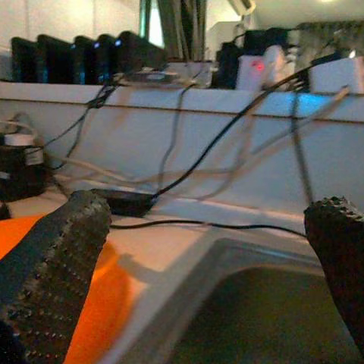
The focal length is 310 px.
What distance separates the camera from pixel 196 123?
52.3 cm

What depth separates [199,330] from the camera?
12.72 inches

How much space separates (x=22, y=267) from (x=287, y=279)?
41.7 centimetres

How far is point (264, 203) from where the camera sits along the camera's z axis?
517 millimetres

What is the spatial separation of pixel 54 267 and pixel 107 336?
9.25 inches

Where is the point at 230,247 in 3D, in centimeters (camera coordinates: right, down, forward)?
(7.6, 10.1, 46.8)

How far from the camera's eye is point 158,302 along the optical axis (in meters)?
0.33

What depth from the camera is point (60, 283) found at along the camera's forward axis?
0.224 ft

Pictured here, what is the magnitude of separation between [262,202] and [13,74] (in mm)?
666

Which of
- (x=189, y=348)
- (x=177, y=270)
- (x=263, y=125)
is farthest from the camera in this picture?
(x=263, y=125)

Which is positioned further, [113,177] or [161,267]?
[113,177]

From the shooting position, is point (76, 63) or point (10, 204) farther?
point (76, 63)

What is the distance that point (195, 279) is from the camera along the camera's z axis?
0.38 metres

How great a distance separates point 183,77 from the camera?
1.639ft

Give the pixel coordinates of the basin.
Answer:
(264, 319)

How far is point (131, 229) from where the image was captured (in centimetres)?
51.5

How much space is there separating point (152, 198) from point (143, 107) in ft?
0.56

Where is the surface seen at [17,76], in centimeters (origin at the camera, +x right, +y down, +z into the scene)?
(-39.8, -25.7, 74.0)
